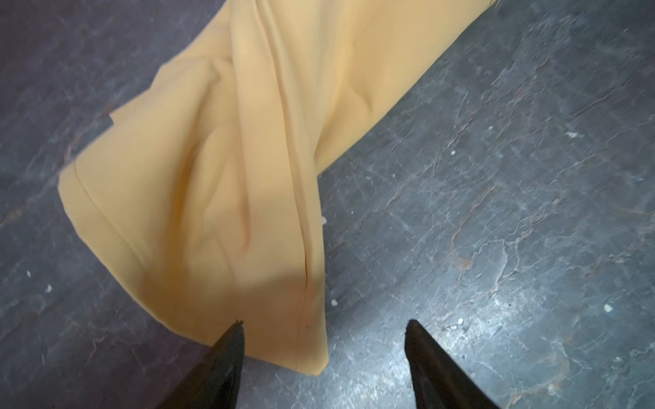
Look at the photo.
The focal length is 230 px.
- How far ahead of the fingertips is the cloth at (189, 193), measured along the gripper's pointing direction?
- 3.9 inches
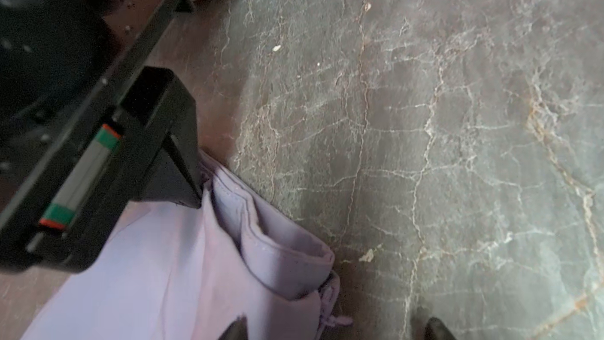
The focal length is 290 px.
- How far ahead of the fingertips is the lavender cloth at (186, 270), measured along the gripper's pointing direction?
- 2.3 inches
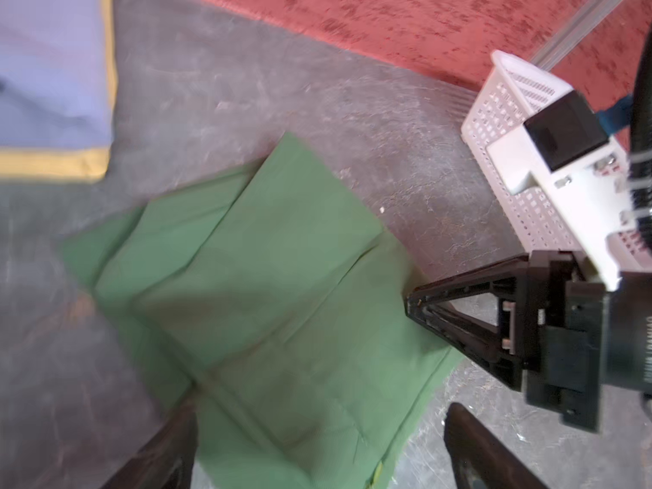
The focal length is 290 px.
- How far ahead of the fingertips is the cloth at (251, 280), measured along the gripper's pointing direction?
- 4.5 inches
